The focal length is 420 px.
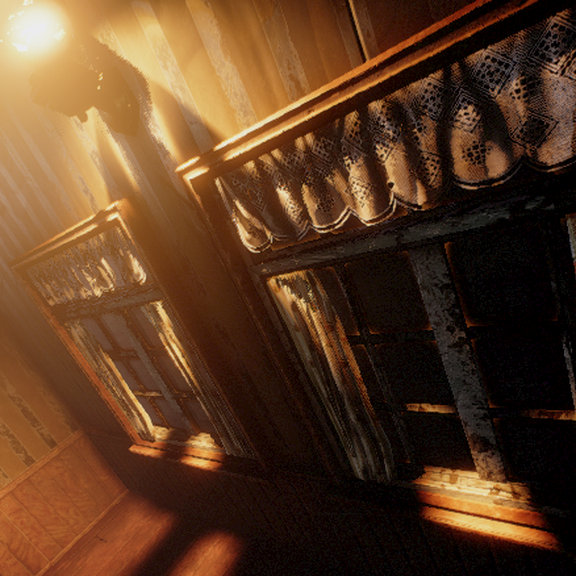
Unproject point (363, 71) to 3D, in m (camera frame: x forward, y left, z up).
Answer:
(1.08, -0.19, 0.51)

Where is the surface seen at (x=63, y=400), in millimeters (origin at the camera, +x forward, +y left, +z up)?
(4076, 2153, -1107)

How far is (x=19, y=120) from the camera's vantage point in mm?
2202

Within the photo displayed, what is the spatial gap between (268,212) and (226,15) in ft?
1.83

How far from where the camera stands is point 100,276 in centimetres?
258

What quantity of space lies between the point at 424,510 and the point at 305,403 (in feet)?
2.23

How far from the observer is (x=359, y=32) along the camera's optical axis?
1132mm

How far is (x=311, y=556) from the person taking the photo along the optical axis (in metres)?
2.65

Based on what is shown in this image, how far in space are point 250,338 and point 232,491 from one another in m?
1.50

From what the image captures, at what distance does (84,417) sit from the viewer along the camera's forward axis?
13.2 ft

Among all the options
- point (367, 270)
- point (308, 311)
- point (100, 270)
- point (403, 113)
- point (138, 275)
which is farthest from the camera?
point (367, 270)

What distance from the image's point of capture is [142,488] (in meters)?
4.01

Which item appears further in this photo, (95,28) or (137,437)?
(137,437)

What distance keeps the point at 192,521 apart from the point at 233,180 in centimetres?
316

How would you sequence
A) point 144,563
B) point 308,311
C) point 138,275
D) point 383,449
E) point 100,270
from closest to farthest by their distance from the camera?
point 308,311
point 383,449
point 138,275
point 100,270
point 144,563

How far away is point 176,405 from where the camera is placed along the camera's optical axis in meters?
2.78

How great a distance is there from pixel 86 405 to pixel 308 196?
11.1ft

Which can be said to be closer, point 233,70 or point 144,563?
point 233,70

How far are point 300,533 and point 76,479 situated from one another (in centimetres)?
256

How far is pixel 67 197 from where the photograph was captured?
90.2 inches

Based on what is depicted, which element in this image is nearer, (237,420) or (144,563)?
(237,420)

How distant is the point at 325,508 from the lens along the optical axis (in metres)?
2.25

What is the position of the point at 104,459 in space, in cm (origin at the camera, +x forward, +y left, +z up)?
(420, 186, -176)
